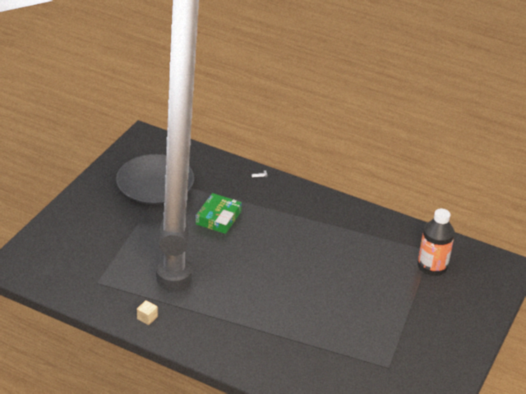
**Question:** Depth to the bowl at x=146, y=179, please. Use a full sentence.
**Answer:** In this image, the depth of the bowl at x=146, y=179 is roughly 8.3 ft.

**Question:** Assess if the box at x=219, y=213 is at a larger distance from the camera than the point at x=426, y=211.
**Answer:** Nope.

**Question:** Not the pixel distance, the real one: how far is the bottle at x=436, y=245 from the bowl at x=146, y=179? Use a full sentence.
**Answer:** The distance from the bottle at x=436, y=245 to the bowl at x=146, y=179 is 2.2 ft.

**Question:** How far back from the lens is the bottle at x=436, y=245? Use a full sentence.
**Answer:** The distance between the lens and the bottle at x=436, y=245 is 7.4 ft.

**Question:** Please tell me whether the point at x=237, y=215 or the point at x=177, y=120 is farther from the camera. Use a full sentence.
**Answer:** Comparing the point at x=177, y=120 and the point at x=237, y=215, the more distant object is the point at x=237, y=215.

